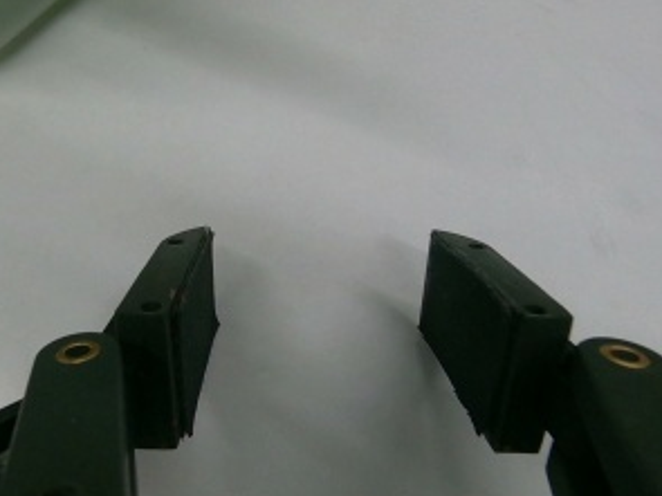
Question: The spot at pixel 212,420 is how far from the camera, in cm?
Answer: Approximately 9.3 cm.

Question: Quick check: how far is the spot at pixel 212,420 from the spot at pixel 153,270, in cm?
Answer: Approximately 3.6 cm.

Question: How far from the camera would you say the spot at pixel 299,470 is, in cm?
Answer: Approximately 9.2 cm.

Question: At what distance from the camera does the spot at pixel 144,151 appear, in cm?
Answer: Approximately 12.5 cm.

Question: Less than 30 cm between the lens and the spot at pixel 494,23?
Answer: Yes.

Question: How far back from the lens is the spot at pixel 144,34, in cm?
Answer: Approximately 14.8 cm.

